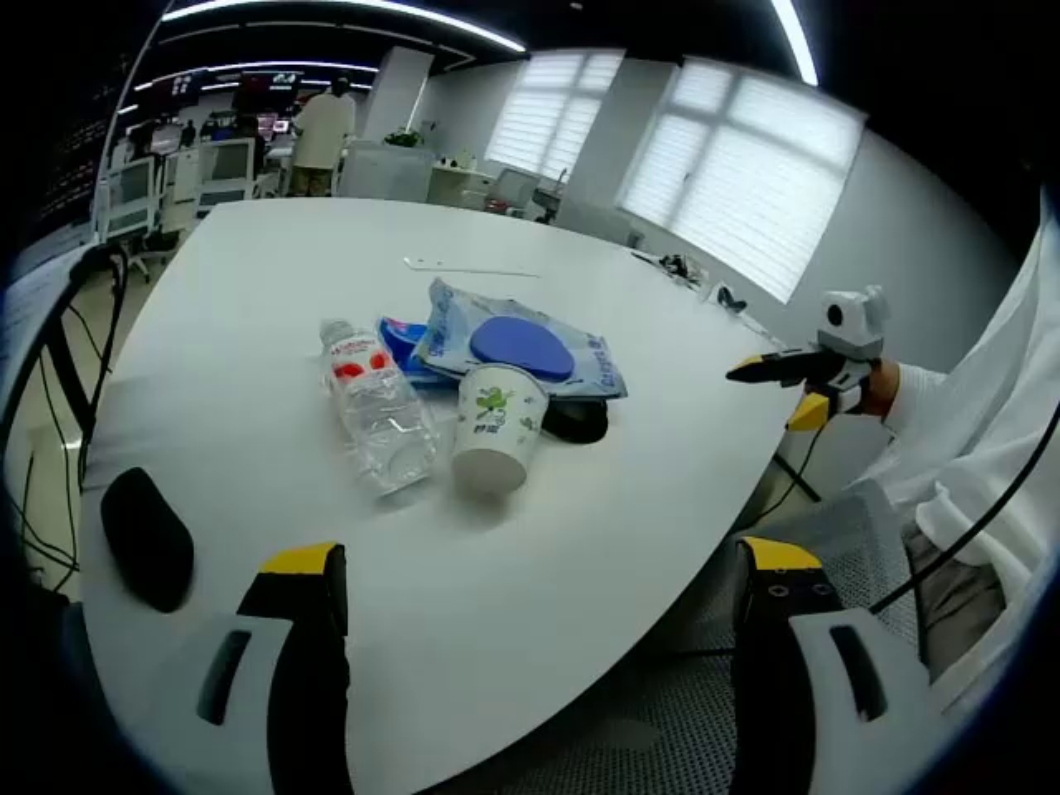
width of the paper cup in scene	0.058 m.
